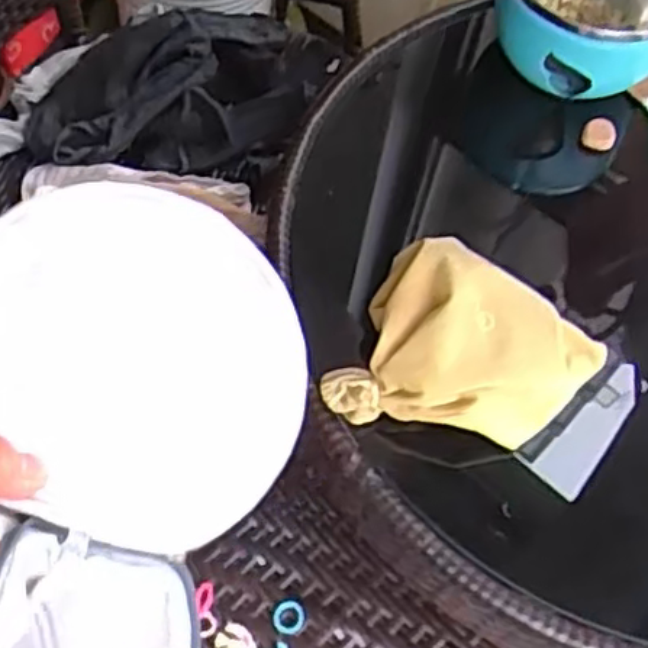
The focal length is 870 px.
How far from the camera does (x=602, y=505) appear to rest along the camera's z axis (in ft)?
4.89

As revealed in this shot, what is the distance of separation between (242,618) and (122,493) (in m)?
0.33

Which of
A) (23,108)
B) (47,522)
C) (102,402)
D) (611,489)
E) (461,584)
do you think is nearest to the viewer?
(47,522)

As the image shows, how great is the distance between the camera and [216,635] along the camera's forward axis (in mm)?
649

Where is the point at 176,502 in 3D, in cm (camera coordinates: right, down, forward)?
(-6.5, 7.8, 38.0)

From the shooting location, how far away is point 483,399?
0.54 m

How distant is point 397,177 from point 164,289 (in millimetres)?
1282

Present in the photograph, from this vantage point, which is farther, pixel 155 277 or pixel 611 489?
pixel 611 489

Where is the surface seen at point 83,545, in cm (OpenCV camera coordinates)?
(-9.7, 8.9, 34.8)

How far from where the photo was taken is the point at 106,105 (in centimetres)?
86.6

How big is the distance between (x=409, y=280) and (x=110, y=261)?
224 millimetres

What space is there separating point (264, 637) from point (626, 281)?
100.1 cm

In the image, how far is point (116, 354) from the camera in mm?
391

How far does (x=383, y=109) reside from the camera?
1.48 metres

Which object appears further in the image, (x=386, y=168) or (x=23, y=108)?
(x=386, y=168)

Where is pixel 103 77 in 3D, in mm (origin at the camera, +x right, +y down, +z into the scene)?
(-224, -251, 872)

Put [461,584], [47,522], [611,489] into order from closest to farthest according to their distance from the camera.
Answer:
[47,522] < [461,584] < [611,489]

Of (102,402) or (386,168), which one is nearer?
(102,402)

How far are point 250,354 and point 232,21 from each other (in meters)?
0.63

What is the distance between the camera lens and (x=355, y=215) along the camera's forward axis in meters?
1.57

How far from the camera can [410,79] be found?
151.3 centimetres

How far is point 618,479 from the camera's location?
1.49m

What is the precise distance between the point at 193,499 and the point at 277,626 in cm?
31.4
